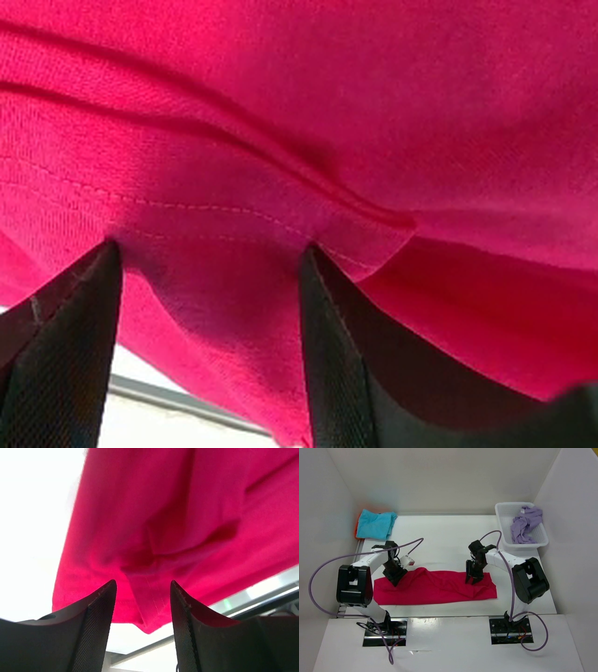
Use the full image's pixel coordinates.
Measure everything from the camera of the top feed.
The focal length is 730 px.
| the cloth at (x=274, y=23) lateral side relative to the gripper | Right |
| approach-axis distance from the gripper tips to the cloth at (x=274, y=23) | 0.6cm |
